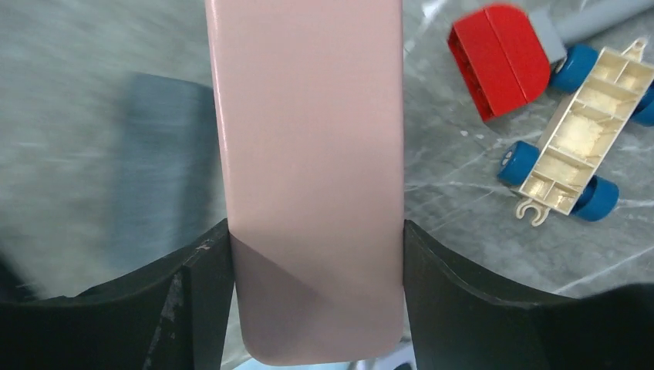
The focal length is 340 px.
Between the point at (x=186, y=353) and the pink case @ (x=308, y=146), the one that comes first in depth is the point at (x=186, y=353).
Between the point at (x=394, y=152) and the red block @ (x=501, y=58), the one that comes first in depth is the point at (x=394, y=152).
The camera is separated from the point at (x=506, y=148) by 22.9 cm.
